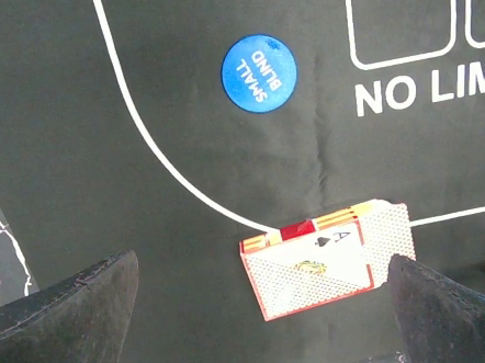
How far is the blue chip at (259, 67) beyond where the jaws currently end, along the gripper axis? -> Still 0.169 meters.
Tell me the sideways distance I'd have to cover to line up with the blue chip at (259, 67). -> 0.004 meters to the left, more or less.
